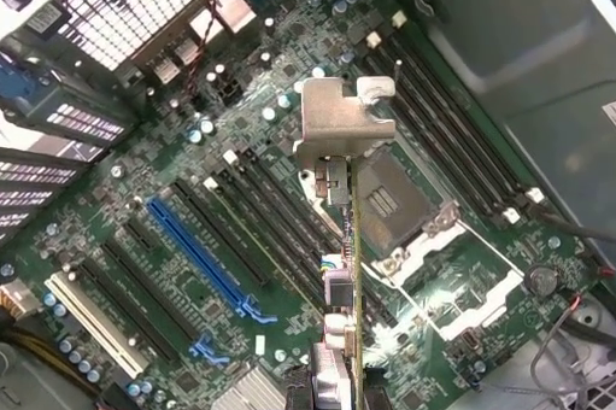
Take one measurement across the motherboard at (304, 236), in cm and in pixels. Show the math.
Physical span ≈ 30.7 cm
Edge pixels: (125, 388), (471, 95)
Span in pixels = √((471 − 125)² + (388 − 95)²) = 453 px
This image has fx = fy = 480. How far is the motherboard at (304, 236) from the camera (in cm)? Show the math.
Depth = focal length × physical span / span in pixels = 480 × 30.7 / 453 = 32.5 cm
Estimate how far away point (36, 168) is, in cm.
25.3
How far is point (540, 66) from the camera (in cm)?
23.9
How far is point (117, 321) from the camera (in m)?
0.321
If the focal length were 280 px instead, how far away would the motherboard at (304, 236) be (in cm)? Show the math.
Depth = focal length × physical span / span in pixels = 280 × 30.7 / 453 = 19.0 cm
